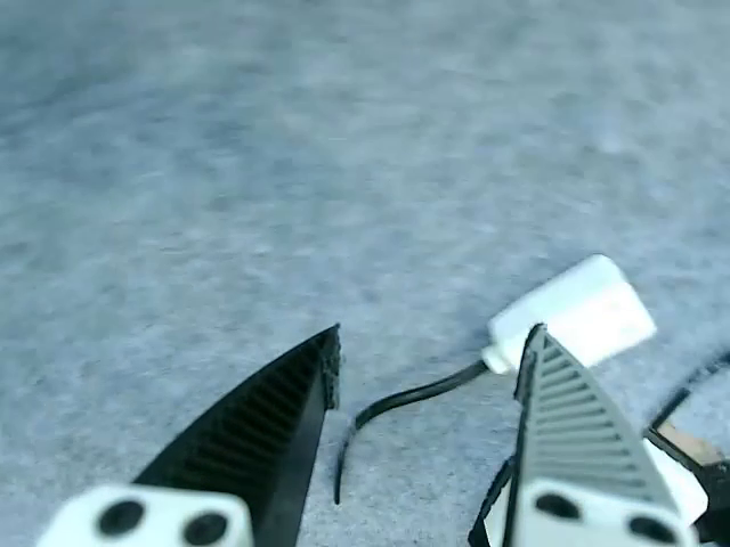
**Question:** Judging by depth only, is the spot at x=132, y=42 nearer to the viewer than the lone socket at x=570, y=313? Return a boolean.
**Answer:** true

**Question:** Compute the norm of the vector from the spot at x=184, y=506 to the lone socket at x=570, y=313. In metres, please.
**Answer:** 0.147 metres

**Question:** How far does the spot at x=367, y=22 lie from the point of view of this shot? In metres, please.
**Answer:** 0.138 metres

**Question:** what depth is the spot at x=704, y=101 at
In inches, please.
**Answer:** 6.2 inches

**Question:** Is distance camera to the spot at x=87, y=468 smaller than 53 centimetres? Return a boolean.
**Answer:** true

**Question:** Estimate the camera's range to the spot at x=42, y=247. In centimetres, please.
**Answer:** 17.1 centimetres

